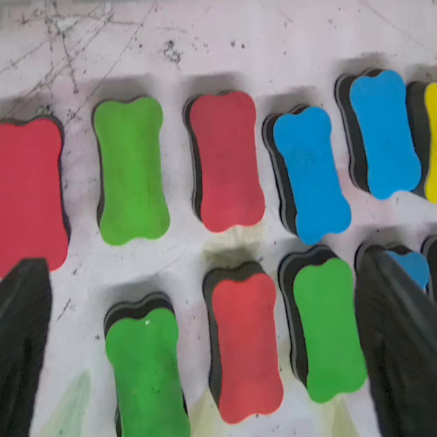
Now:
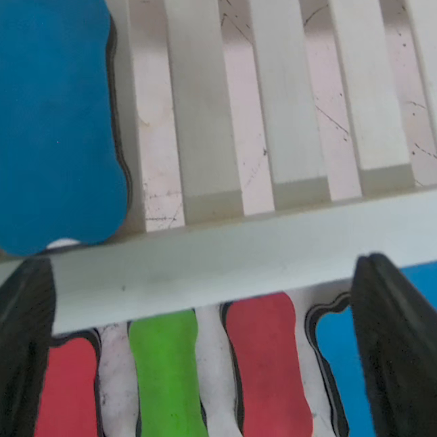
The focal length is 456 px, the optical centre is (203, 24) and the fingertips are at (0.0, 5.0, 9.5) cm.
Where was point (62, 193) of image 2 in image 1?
out of view
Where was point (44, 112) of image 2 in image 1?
out of view
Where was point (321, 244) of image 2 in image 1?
out of view
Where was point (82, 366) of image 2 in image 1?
[48, 146]
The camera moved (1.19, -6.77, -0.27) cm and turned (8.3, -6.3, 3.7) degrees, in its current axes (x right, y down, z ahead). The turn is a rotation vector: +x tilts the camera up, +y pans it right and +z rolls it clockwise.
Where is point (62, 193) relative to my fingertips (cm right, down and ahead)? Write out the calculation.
In image 1: out of view, so can't triangulate
Estimated depth ≈ 12.7 cm
Right of the camera ≈ -3.9 cm
Down from the camera ≈ 4.4 cm
From the fingertips = (right, down, depth) − fingertips = (-3.9, 4.4, 12.7) − (0.0, 5.0, 9.5) = (-3.9, -0.6, 3.2) cm
If I closed now, would that point be between the fingertips? no
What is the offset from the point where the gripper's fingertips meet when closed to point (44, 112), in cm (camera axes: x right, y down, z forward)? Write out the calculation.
In image 1: out of view, so can't triangulate
Estimated depth ≈ 13.1 cm
Right of the camera = (x − centre x) × depth ÷ focal length = (44 − 203) × 13.1 ÷ 456 = -4.6 cm
Down from the camera = (y − centre y) × depth ÷ focal length = (112 − 24) × 13.1 ÷ 456 = 2.5 cm
From the fingertips = (right, down, depth) − fingertips = (-4.6, 2.5, 13.1) − (0.0, 5.0, 9.5) = (-4.6, -2.5, 3.6) cm
If I closed now, would that point be between the fingertips? no
